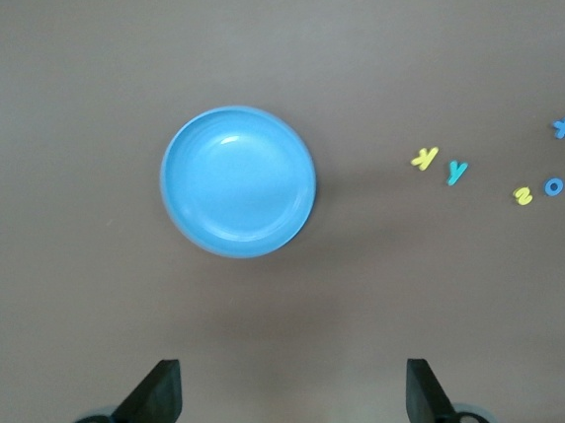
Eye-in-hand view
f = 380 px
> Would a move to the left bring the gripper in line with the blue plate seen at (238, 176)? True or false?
True.
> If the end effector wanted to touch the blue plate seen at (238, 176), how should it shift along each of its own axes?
9.7 cm to the left, then 9.3 cm up, then 35.3 cm forward.
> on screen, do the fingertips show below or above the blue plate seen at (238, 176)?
Below.
